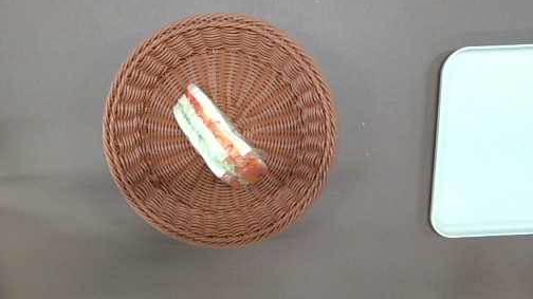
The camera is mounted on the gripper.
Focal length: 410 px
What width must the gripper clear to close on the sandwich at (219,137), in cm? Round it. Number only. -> 5
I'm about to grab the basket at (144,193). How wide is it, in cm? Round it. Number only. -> 29
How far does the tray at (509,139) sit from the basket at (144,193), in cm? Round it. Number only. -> 51
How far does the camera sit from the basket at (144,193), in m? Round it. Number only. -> 0.55
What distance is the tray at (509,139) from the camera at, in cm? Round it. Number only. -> 57
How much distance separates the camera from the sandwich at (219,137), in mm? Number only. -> 463
